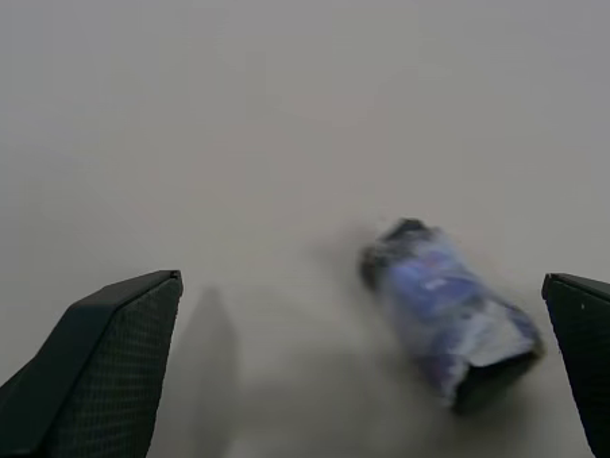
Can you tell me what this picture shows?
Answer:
A blurry close-up shows a small object with blue, white and black on it lying on a plain pale grey surface, with dark gripper fingers at the left and right edges.
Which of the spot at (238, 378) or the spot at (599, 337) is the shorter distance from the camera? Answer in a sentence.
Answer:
That's the spot at (599, 337).
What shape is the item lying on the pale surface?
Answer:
It is a stubby, elongated block or cylinder shape.
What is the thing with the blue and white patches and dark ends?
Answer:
It's too blurry to be sure, but it looks like a small wrapped or labelled item, with a blue and white covering and black ends.
